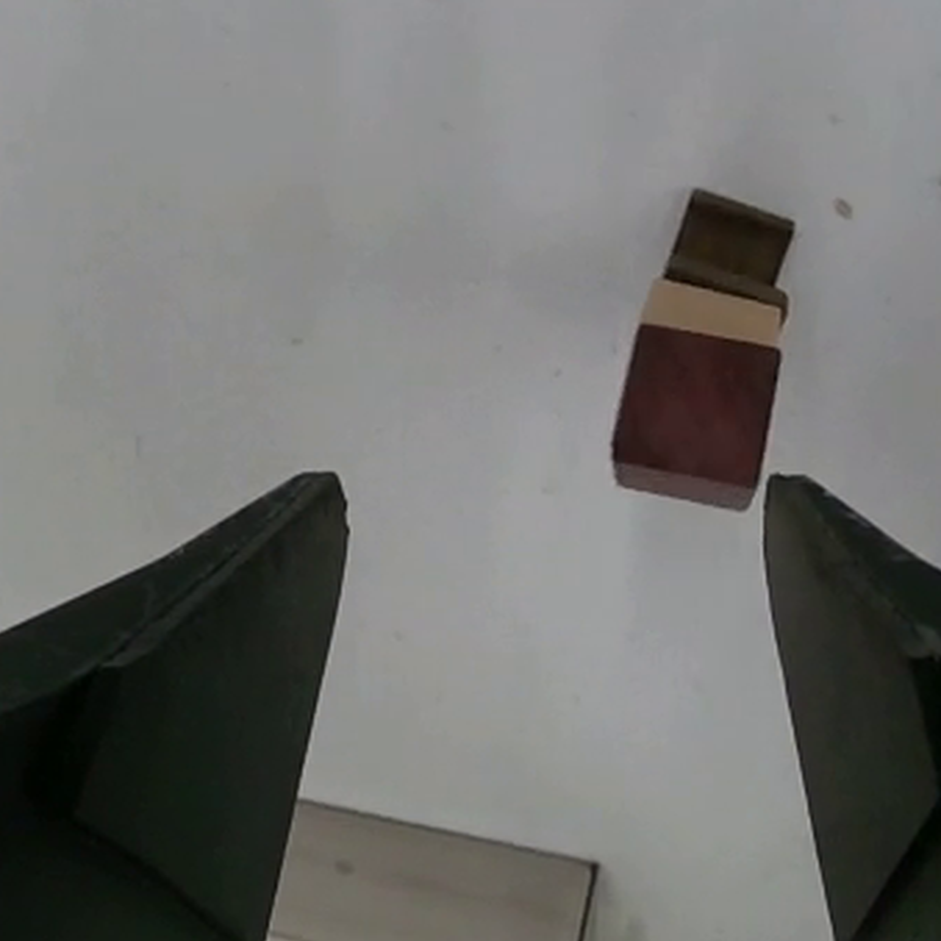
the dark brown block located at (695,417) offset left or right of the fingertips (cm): right: 2.8
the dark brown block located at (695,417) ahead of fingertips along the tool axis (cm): 5.1
